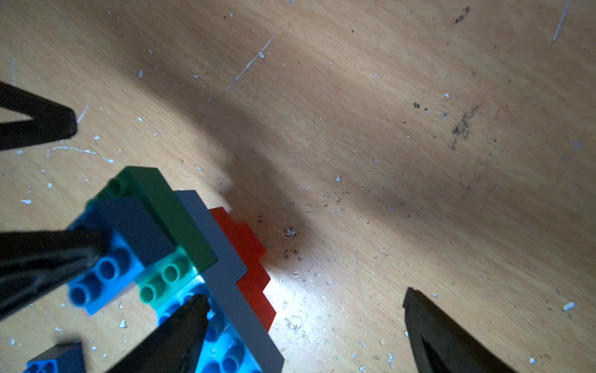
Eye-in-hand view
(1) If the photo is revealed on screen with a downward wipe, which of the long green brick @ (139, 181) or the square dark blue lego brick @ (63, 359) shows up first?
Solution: The long green brick
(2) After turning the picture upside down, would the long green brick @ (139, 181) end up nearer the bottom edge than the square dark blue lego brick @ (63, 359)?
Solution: Yes
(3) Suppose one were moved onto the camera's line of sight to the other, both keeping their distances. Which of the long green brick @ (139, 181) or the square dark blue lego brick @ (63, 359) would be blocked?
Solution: The square dark blue lego brick
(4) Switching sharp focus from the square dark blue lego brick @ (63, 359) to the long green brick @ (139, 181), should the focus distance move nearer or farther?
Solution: Nearer
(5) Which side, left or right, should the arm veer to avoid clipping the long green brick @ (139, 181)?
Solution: Right
